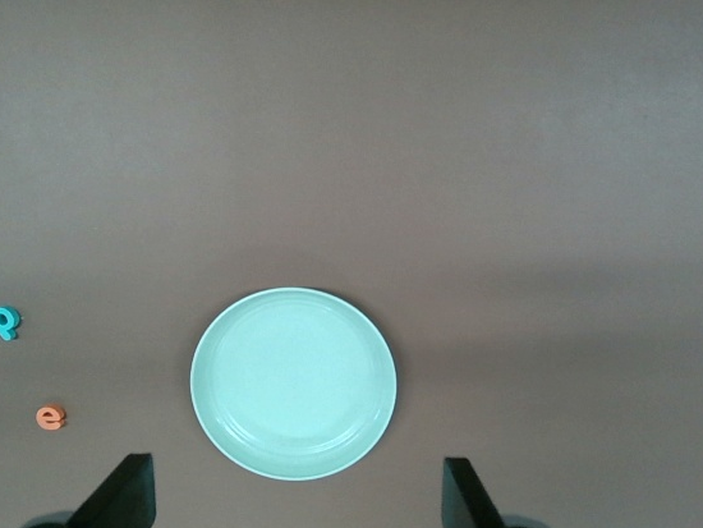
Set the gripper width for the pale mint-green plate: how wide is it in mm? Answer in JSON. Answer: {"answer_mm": 198}
